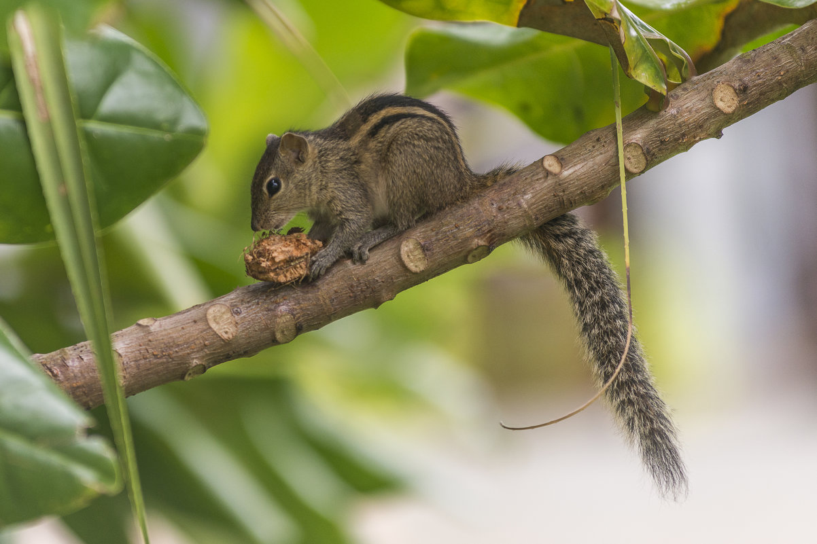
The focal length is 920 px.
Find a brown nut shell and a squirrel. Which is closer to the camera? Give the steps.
Brown nut shell: pixel (280, 257), depth ≈ 38.9 cm
Squirrel: pixel (428, 178), depth ≈ 45.5 cm
Comparison: 38.9 < 45.5
Closer to the camera: brown nut shell
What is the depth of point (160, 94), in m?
0.34
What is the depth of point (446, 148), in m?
0.47
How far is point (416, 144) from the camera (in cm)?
47.4
